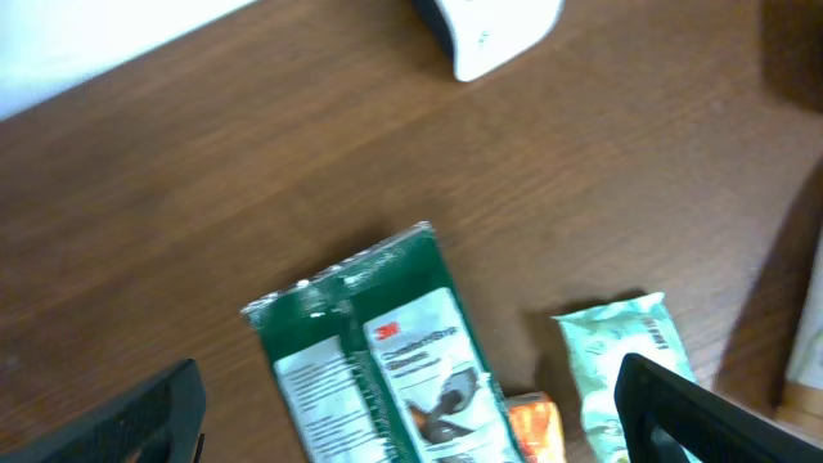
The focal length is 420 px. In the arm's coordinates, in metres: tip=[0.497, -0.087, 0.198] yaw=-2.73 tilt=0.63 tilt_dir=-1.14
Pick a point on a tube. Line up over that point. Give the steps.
Tube: pixel (801, 404)
Where the gripper would land: (413, 332)
Error right in the picture ≈ 0.257 m
Error up in the picture ≈ -0.044 m
Picture right, in the arm's axes = (cos(yaw), sin(yaw)) = (cos(-2.73), sin(-2.73)) = (-0.916, -0.400)
Picture up, in the arm's axes = (-sin(yaw), cos(yaw)) = (0.400, -0.916)
Move = error right × picture right + error up × picture up = 0.257 × (-0.916, -0.400) + (-0.044) × (0.400, -0.916) = (-0.253, -0.062) m
Target = tip + move = (0.497, -0.087) + (-0.253, -0.062) = (0.244, -0.149) m
Distance to move = √((-0.253)² + (-0.062)²) = 0.260 m
Lined up already (within 0.02 m)? 0.260 ≥ 0.02, so no
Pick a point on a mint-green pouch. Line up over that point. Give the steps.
Mint-green pouch: pixel (619, 328)
Where the gripper would land: (413, 332)
Error right in the picture ≈ 0.135 m
Error up in the picture ≈ 0.004 m
Picture right, in the arm's axes = (cos(yaw), sin(yaw)) = (cos(-2.73), sin(-2.73)) = (-0.916, -0.400)
Picture up, in the arm's axes = (-sin(yaw), cos(yaw)) = (0.400, -0.916)
Move = error right × picture right + error up × picture up = 0.135 × (-0.916, -0.400) + 0.004 × (0.400, -0.916) = (-0.122, -0.058) m
Target = tip + move = (0.497, -0.087) + (-0.122, -0.058) = (0.375, -0.145) m
Distance to move = √((-0.122)² + (-0.058)²) = 0.135 m
Lined up already (within 0.02 m)? 0.135 ≥ 0.02, so no
